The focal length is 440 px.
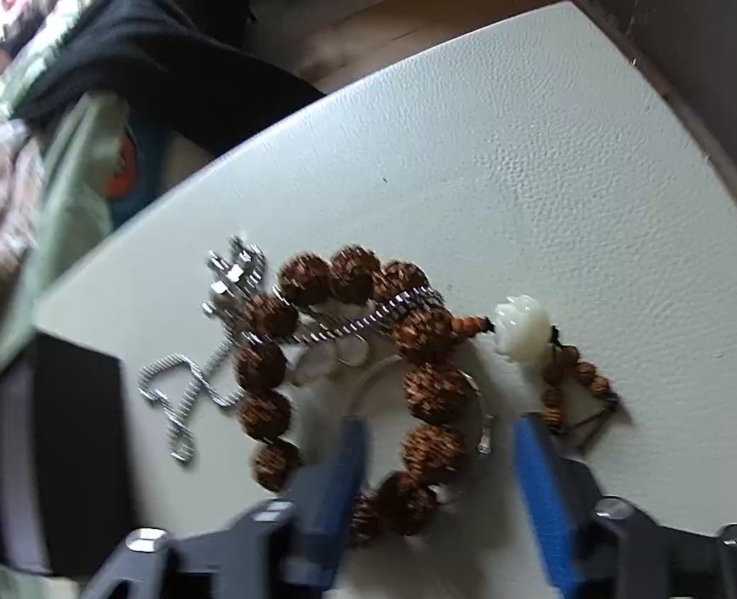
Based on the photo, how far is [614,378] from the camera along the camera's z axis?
0.107 m

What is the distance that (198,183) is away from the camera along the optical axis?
0.224m

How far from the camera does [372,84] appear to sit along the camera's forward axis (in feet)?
0.622

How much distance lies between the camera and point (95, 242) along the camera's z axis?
0.399 meters

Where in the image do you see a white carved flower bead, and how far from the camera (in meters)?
[523, 327], 0.110 meters

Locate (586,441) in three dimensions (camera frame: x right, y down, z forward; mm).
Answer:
(59, 40, 105)

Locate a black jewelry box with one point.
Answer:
(63, 454)

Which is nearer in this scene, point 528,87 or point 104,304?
point 528,87

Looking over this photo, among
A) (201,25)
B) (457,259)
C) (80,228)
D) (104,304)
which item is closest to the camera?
(457,259)

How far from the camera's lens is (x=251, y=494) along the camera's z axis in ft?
0.486

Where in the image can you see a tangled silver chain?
(191,390)

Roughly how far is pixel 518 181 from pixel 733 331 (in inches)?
3.41

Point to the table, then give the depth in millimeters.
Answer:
(572, 172), 132 millimeters

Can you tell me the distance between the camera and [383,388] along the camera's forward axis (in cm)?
13.8

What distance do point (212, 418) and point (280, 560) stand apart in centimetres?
11.0

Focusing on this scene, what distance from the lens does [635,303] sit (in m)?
0.110

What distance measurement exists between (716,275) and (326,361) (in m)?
0.130

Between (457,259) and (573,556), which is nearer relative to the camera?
(573,556)

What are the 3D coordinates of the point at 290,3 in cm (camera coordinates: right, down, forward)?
(-29.5, -96.1, 117.1)

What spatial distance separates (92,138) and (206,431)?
466 millimetres

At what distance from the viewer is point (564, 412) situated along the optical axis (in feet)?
0.362
